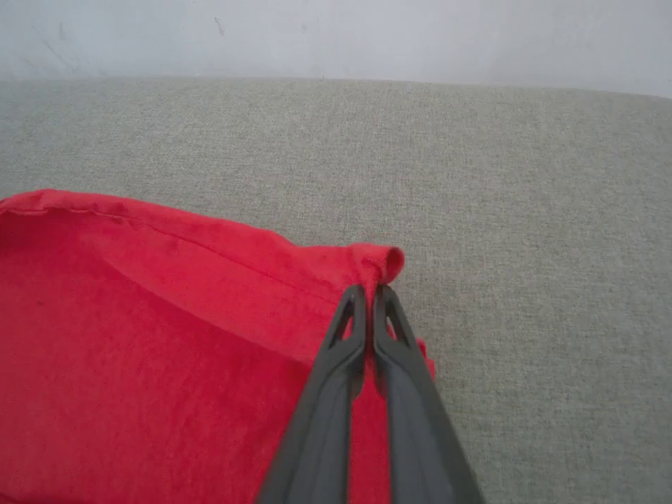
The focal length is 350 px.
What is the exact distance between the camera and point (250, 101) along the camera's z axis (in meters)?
0.322

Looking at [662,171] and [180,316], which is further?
[662,171]

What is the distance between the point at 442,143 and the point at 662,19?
1.048ft

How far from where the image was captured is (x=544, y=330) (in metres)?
0.176

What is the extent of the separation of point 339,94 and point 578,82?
319 mm

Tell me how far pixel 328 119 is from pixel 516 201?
166 mm

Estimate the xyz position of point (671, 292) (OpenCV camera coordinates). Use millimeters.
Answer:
(198, 24, 181)

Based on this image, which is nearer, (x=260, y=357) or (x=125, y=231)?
(x=260, y=357)

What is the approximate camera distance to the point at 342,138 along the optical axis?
27.7cm

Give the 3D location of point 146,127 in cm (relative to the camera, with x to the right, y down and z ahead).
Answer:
(-16.0, -10.6, 30.7)

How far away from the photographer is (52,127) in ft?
1.056

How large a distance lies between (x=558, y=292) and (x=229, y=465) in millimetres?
190

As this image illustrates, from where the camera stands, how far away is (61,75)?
549 millimetres

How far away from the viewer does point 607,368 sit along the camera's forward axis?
16.3 cm

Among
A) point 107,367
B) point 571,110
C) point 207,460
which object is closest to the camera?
point 207,460

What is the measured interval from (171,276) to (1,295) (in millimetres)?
108

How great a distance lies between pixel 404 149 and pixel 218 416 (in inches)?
8.39

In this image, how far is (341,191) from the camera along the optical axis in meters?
0.243

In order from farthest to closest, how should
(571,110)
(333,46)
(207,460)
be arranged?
1. (333,46)
2. (571,110)
3. (207,460)

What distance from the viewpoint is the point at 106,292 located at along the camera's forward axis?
21.1cm

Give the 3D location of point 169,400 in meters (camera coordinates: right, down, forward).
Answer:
(-0.080, 0.072, 0.174)

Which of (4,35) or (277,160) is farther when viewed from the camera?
(4,35)

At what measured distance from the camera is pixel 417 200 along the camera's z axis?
9.14 inches
